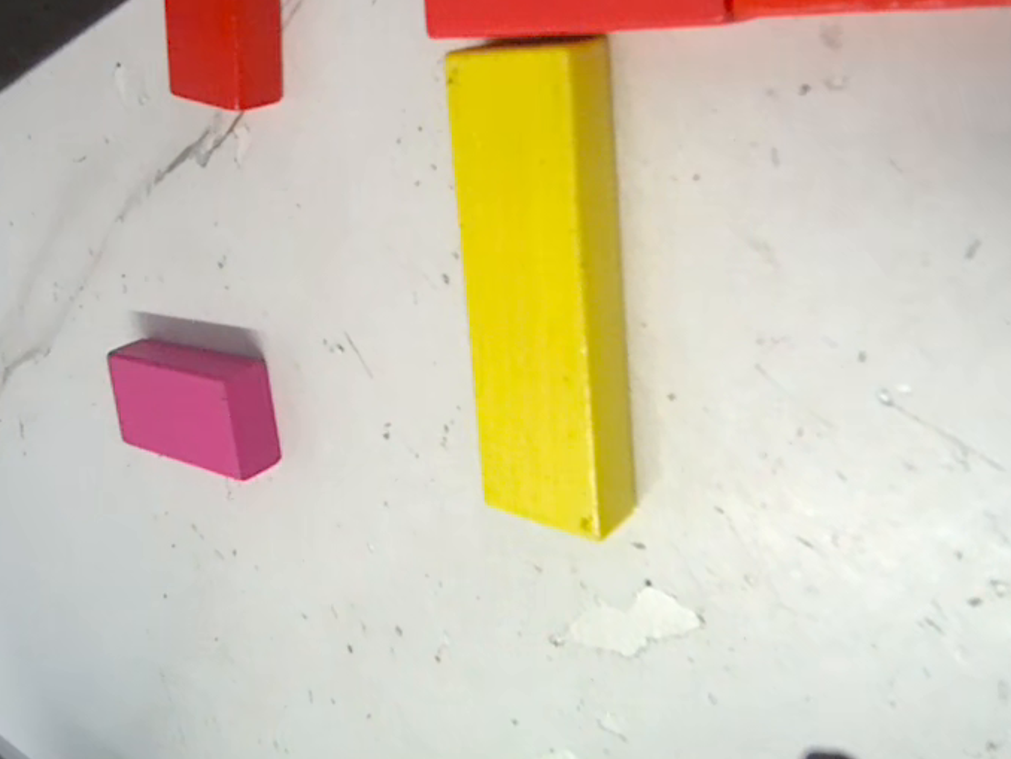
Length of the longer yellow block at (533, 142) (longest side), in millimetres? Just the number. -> 89
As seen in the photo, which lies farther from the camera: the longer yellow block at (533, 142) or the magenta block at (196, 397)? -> magenta block
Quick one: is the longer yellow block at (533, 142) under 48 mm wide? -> yes
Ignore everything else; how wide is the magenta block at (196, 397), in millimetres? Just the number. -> 32
